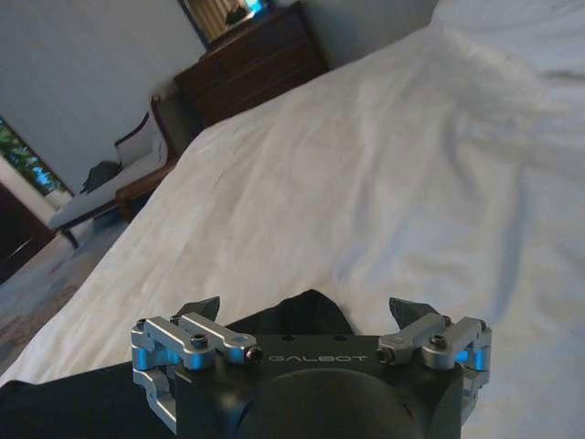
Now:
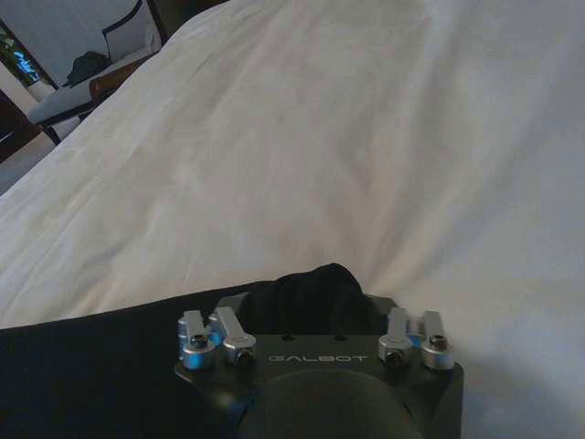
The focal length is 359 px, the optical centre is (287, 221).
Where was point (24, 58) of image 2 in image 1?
[42, 172]
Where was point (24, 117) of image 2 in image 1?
[42, 225]
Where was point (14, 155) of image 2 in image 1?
[31, 260]
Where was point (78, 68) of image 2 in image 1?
[93, 176]
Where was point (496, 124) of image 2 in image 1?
[391, 214]
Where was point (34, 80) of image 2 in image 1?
[49, 190]
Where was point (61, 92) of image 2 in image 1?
[78, 199]
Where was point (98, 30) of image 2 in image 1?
[110, 143]
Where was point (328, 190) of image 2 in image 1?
[310, 258]
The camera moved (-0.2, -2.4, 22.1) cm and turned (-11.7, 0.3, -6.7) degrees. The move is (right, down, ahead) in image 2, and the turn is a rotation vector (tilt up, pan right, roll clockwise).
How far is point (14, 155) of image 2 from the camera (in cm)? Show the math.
In image 1: (31, 260)
Lens distortion: small
Without the rotation = (31, 260) rotated by (11.7, -0.3, 6.7) degrees = (28, 156)
Disparity in x = 28 − 14 = 14 px
Pixels from centre = 28 − 287 = -259 px
Depth = (focal length × move right − pixels from centre × move ahead) ÷ disparity = (359 × (-0.2) − (-259) × 22.1) ÷ 14 = (-71.8 − (-5723.9)) ÷ 14 = 5652.1 ÷ 14 = 403.7 cm
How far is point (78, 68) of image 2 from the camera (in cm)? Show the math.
In image 1: (93, 176)
Lens distortion: small
Without the rotation = (93, 176) rotated by (11.7, -0.3, 6.7) degrees = (91, 74)
Disparity in x = 91 − 78 = 13 px
Pixels from centre = 91 − 287 = -196 px
Depth = (focal length × move right − pixels from centre × move ahead) ÷ disparity = (359 × (-0.2) − (-196) × 22.1) ÷ 13 = (-71.8 − (-4331.6)) ÷ 13 = 4259.8 ÷ 13 = 327.7 cm
